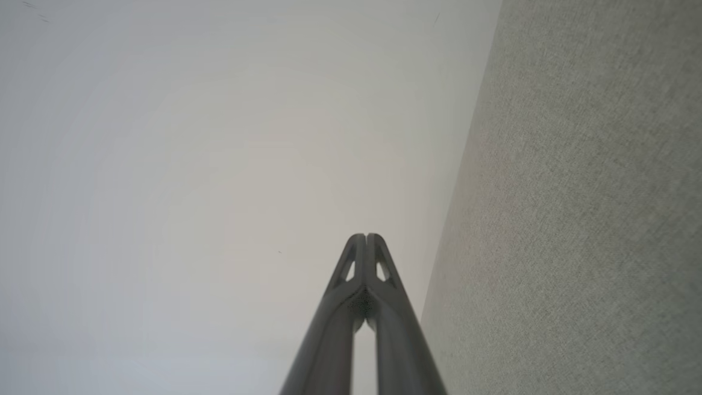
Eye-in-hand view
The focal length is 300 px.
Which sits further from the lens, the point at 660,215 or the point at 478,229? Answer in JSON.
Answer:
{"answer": "point at 478,229"}
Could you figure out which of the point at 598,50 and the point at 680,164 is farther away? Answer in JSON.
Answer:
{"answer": "point at 598,50"}
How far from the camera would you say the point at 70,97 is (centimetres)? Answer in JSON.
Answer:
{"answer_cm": 45.1}
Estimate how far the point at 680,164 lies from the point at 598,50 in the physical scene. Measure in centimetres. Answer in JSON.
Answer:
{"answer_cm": 7.4}
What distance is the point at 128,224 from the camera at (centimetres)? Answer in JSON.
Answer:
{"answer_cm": 56.4}
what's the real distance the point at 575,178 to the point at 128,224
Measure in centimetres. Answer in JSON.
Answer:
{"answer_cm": 68.1}
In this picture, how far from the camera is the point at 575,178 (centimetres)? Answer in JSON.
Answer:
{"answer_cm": 15.6}
